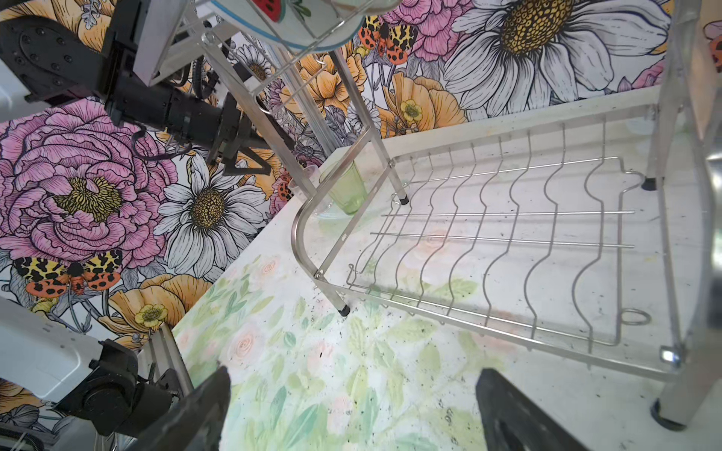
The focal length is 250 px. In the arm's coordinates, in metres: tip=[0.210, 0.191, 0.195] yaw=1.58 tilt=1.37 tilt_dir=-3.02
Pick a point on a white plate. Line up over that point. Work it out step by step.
White plate: pixel (264, 33)
Going straight down, the gripper lands: below the picture
Gap right in the picture ~ -0.006 m
Gap up in the picture ~ 0.168 m
Picture right, in the arm's axes = (cos(yaw), sin(yaw)) = (cos(1.58), sin(1.58)) = (-0.009, 1.000)
Picture up, in the arm's axes = (-sin(yaw), cos(yaw)) = (-1.000, -0.009)
Move = gap right * picture right + gap up * picture up = -0.006 * (-0.009, 1.000) + 0.168 * (-1.000, -0.009) = (-0.168, -0.008) m
New position = tip + move = (0.210, 0.191) + (-0.168, -0.008) = (0.042, 0.183) m
Length of the move = sqrt((-0.168)**2 + (-0.008)**2) = 0.168 m
Lined up before the move (within 0.02 m)? 0.168 >= 0.02, so no
